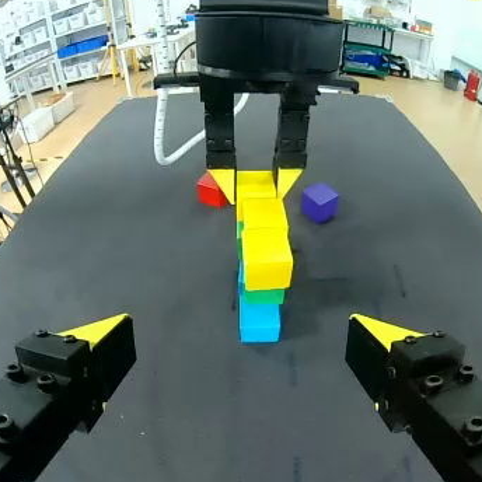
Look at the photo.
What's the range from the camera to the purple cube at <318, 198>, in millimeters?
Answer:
That's 321 mm.
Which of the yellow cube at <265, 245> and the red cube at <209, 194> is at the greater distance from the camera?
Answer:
That would be the red cube.
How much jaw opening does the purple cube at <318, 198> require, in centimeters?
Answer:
Approximately 4.0 cm.
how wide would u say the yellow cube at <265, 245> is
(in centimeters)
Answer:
Something like 3.0 cm.
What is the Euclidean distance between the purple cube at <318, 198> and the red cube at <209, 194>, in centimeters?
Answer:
My estimate is 12.6 cm.
